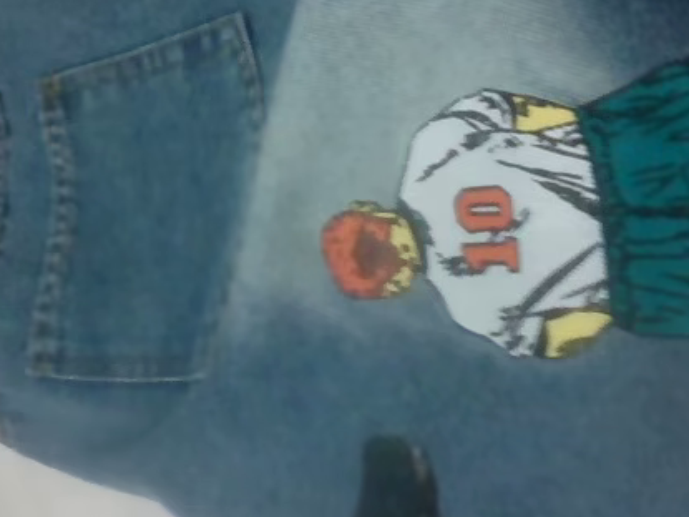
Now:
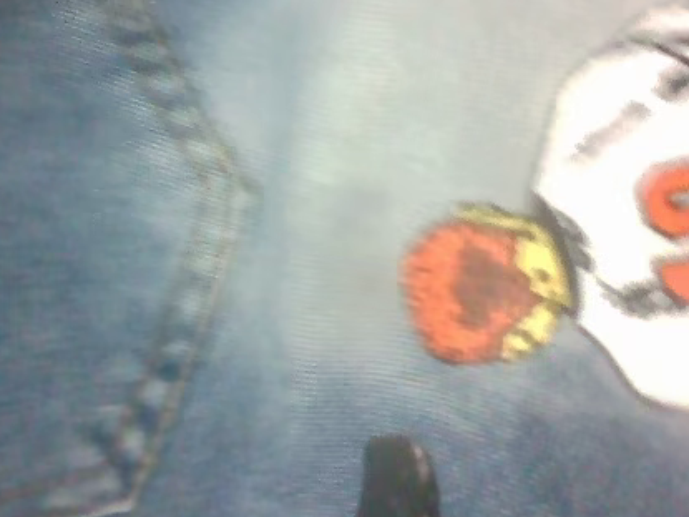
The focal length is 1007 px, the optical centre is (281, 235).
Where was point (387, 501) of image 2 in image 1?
on the gripper
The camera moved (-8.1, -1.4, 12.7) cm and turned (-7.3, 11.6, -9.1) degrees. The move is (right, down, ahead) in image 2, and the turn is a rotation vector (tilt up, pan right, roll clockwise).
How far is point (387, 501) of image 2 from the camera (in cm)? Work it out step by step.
In image 1: it moves with the camera, so can't triangulate
Depth by eye ≈ 10.6 cm
